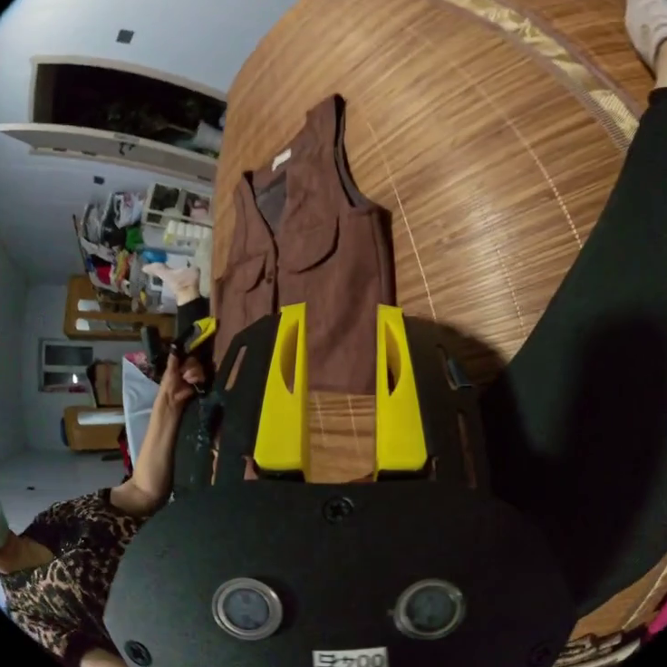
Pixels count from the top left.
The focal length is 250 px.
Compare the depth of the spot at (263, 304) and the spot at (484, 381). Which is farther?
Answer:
The spot at (263, 304)
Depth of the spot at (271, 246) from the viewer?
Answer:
442 mm
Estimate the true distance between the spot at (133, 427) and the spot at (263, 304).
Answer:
1313 mm
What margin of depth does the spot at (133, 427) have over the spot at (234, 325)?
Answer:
562 mm
